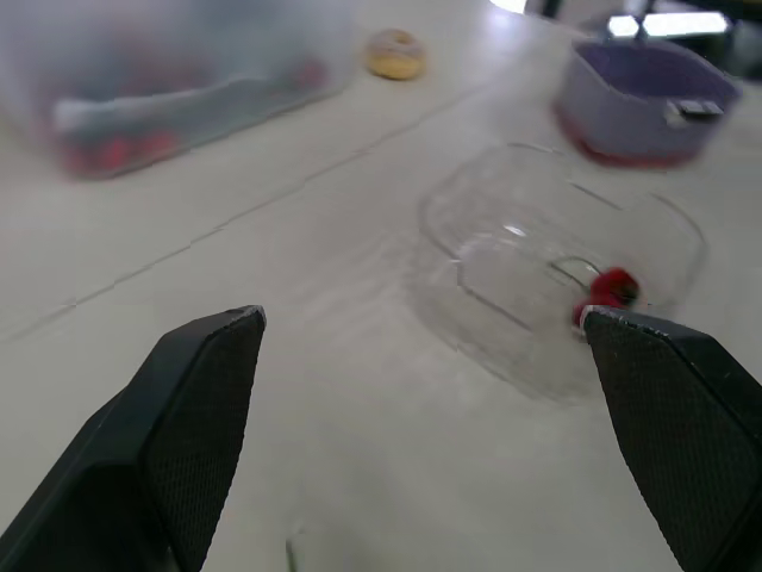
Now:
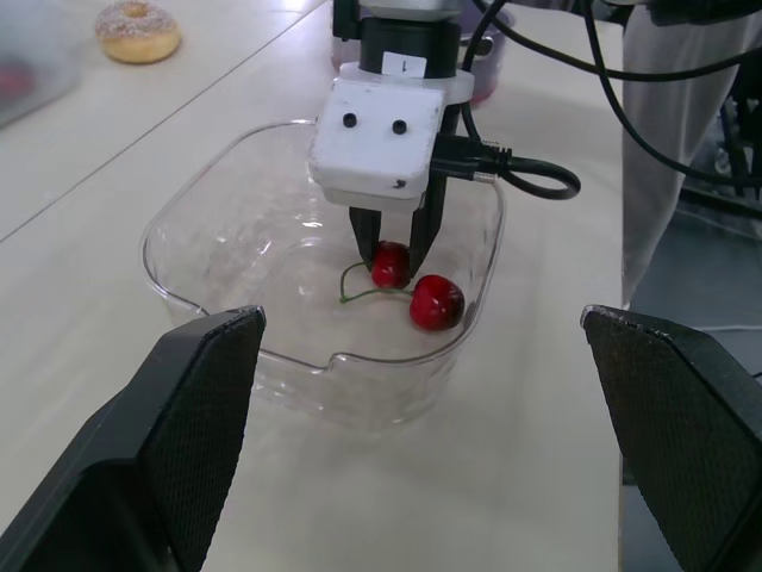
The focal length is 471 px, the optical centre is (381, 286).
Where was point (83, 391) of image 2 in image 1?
[349, 301]
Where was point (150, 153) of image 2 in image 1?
[398, 147]
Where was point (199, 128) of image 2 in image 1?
[436, 136]
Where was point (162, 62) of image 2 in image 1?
[408, 81]
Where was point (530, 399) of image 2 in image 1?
hidden
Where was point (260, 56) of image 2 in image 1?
[486, 89]
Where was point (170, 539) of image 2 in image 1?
on the gripper
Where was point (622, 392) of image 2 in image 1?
on the gripper
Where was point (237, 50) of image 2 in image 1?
[468, 81]
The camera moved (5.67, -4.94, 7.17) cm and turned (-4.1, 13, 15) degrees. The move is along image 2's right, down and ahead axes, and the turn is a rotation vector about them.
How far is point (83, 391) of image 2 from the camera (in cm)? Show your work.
Same point in image 1: (349, 301)
Lens distortion: small
Without the rotation = (349, 301) rotated by (4.1, -13, -15) degrees = (240, 290)
Shift in x = 240 - 83 = 157 px
Pixels from centre = 240 - 381 = -141 px
Depth = (focal length * move right - pixels from centre * move ahead) / shift = (471 * 5.67 - (-141) * 7.17) / 157 = (2670.57 - (-1010.97)) / 157 = 3681.54 / 157 = 23.4 cm
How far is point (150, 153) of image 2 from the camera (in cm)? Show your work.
Same point in image 1: (398, 147)
Lens distortion: small
Without the rotation = (398, 147) rotated by (4.1, -13, -15) degrees = (247, 120)
Shift in x = 247 - 150 = 97 px
Pixels from centre = 247 - 381 = -134 px
Depth = (focal length * move right - pixels from centre * move ahead) / shift = (471 * 5.67 - (-134) * 7.17) / 97 = (2670.57 - (-960.78)) / 97 = 3631.35 / 97 = 37.4 cm
